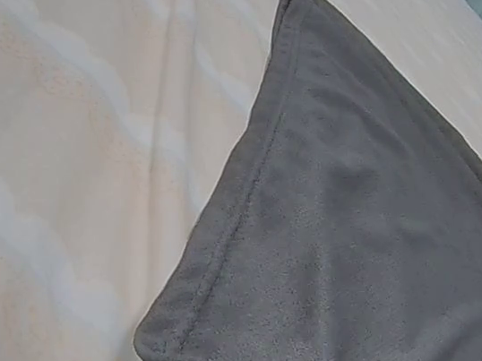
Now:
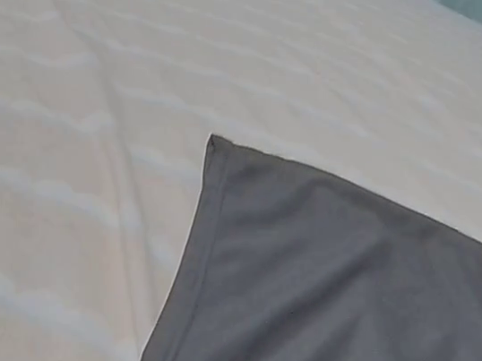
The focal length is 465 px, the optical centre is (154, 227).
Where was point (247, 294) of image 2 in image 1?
[283, 131]
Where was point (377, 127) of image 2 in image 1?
[425, 83]
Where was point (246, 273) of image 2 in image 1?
[285, 115]
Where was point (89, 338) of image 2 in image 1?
[104, 90]
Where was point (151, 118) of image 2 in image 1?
out of view
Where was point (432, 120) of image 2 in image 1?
[471, 108]
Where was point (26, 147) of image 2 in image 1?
out of view
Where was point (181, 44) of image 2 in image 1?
out of view
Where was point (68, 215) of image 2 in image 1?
out of view
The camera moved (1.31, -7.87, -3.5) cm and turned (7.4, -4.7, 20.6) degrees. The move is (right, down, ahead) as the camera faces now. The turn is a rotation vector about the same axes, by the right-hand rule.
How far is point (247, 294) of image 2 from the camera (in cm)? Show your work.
Same point in image 1: (283, 131)
Lens distortion: small
With the camera's turn undone = (283, 131) rotated by (-7.4, 4.7, -20.6) degrees = (289, 144)
Disparity in y = 144 - 294 = -150 px
Pixels from centre = 144 - 227 = -83 px
Depth = (focal length * move down - pixels from centre * move ahead) / disparity = (465 * (-7.87) - (-83) * (-3.5)) / (-150) = (-3659.55 - 290.5) / (-150) = -3950.05 / (-150) = 26.3 cm
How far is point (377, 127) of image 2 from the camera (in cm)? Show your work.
Same point in image 1: (425, 83)
Lens distortion: too large to triangulate
Depth by eye ~ 44.1 cm
